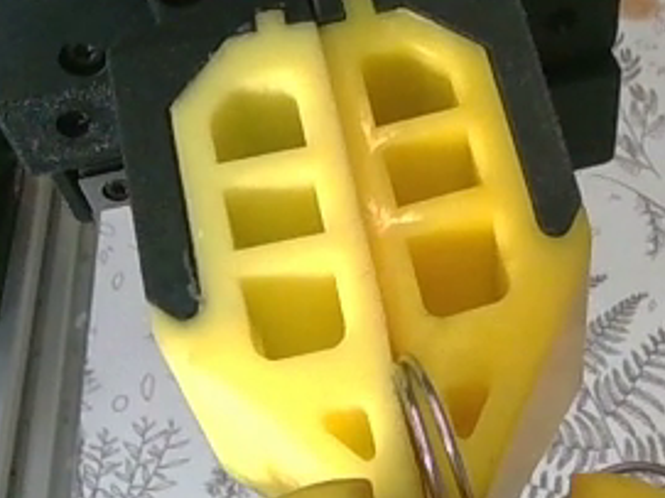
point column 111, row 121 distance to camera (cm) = 15.2
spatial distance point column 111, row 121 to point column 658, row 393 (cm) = 25.6
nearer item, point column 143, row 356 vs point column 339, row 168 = point column 339, row 168
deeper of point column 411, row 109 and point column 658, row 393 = point column 658, row 393
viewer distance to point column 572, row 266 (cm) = 10.7
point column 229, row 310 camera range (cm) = 10.9
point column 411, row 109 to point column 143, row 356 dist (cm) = 28.5
